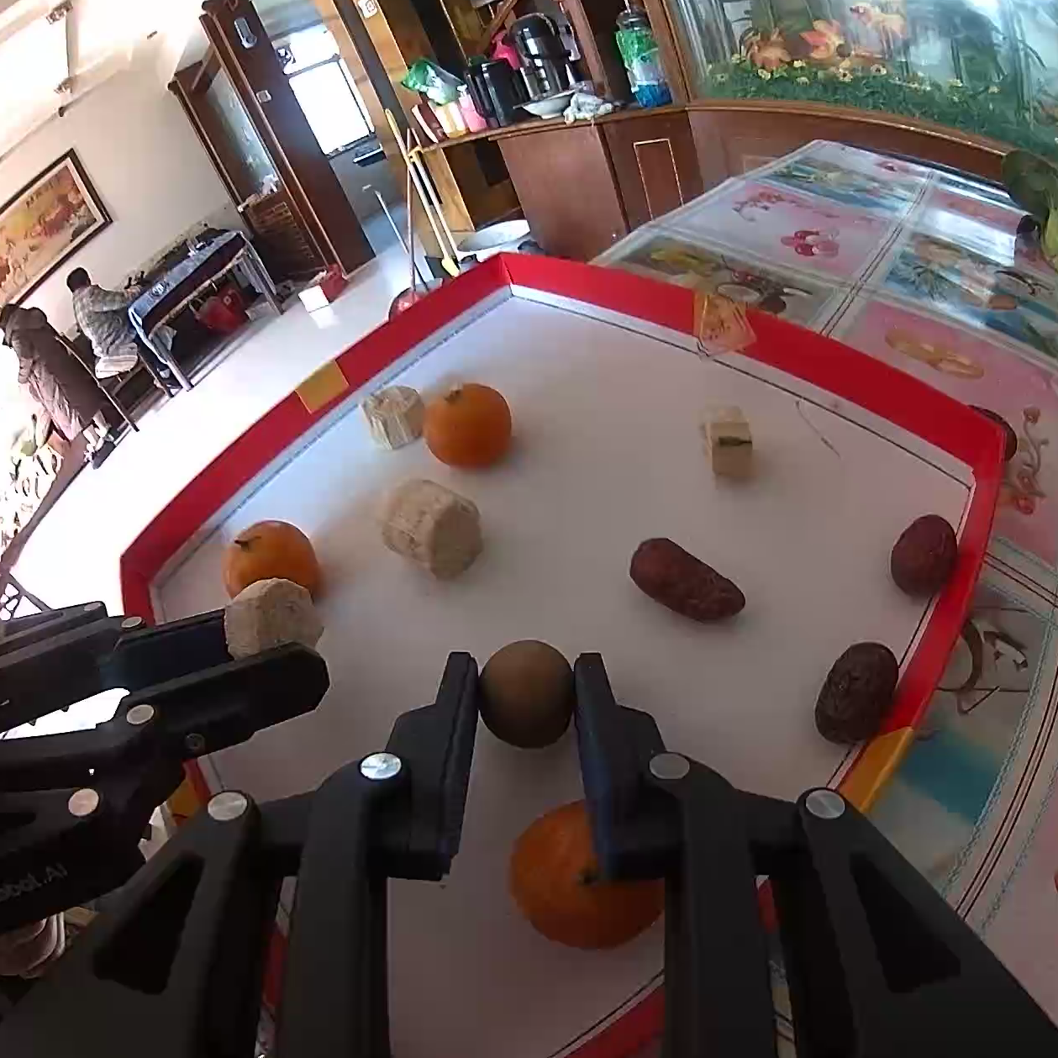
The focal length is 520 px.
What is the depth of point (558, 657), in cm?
11.6
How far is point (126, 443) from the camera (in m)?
2.62
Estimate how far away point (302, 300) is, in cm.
297.6
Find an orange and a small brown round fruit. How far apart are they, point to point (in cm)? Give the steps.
Orange: at (271, 556), depth ≈ 15.5 cm
Small brown round fruit: at (527, 693), depth ≈ 10.9 cm
Offset in the image plane ≈ 8.8 cm
Depth offset = 15.5 - 10.9 = 4.6 cm
Total distance = sqrt(offset in the image plane^2 + depth offset^2) = sqrt(8.8^2 + 4.6^2) = 9.9 cm
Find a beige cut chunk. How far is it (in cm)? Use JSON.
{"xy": [272, 618], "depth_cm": 11.5}
